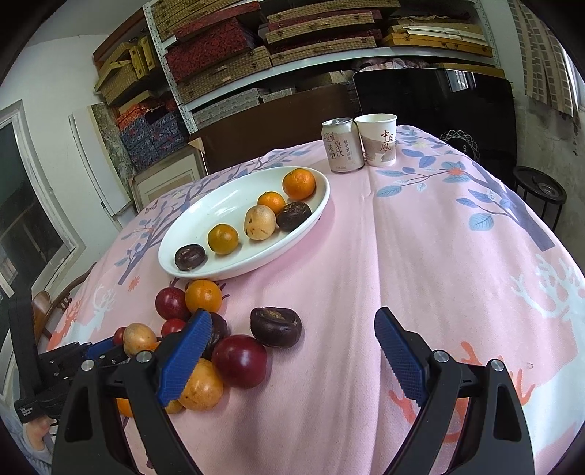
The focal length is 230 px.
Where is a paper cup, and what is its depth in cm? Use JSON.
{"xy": [378, 144], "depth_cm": 31.7}
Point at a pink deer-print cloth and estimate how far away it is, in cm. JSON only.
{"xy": [421, 255], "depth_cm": 18.1}
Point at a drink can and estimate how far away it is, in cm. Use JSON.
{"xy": [342, 149], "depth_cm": 34.0}
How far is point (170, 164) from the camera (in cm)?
112.9
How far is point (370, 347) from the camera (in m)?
0.140
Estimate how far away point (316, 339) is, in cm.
16.0
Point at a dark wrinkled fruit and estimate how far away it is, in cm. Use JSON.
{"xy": [276, 326], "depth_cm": 15.4}
